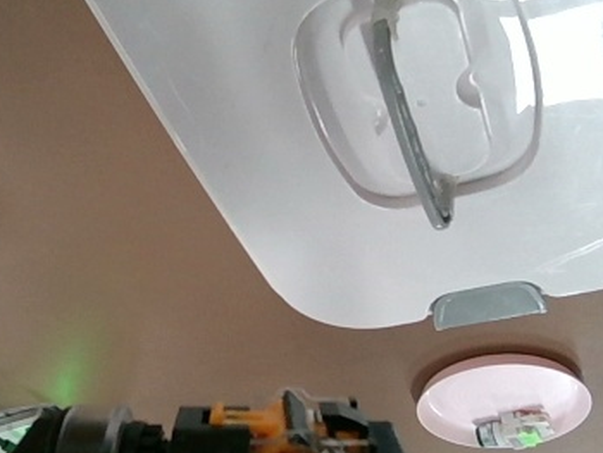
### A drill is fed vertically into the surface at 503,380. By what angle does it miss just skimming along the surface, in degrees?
87

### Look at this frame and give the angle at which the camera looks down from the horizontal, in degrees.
44

